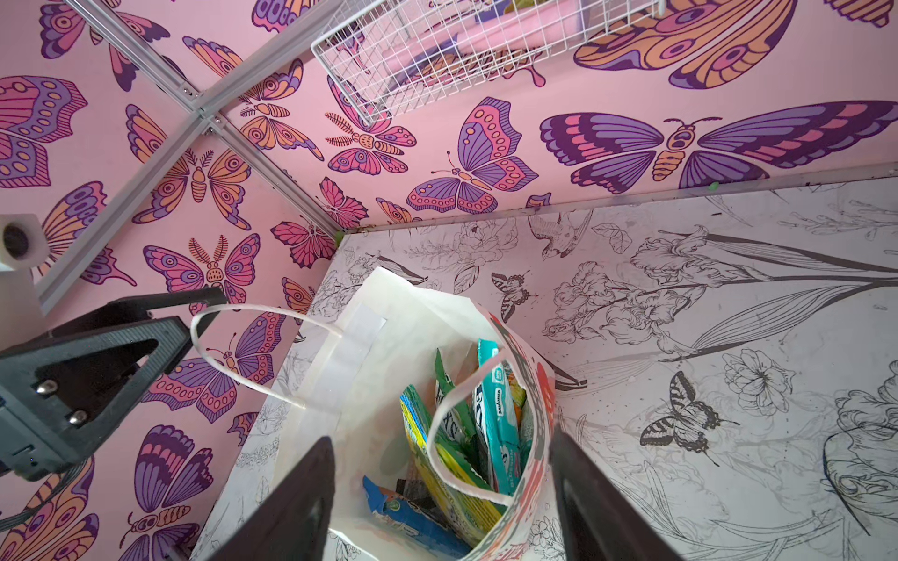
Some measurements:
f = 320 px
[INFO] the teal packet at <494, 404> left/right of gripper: right
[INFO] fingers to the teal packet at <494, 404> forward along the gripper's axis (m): 0.132
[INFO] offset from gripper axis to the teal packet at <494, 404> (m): right 0.048; down 0.127
